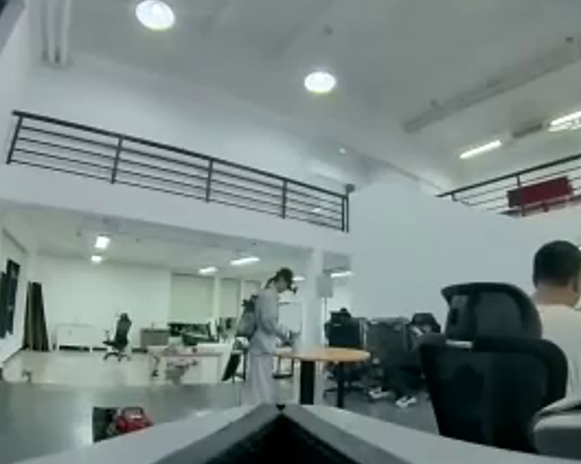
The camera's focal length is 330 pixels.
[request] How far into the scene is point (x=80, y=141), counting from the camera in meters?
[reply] I'd say 4.35 m.
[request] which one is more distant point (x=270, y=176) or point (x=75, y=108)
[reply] That would be point (x=270, y=176).
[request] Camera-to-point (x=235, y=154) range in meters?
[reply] 6.05 m.
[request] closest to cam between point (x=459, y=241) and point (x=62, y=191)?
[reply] It's point (x=62, y=191).
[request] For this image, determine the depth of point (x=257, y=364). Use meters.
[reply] Roughly 2.99 m from the viewpoint.
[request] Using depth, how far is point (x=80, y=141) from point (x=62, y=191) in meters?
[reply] My estimate is 0.85 m.
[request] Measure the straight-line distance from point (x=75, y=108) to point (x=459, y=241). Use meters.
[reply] That's roughly 6.39 m.
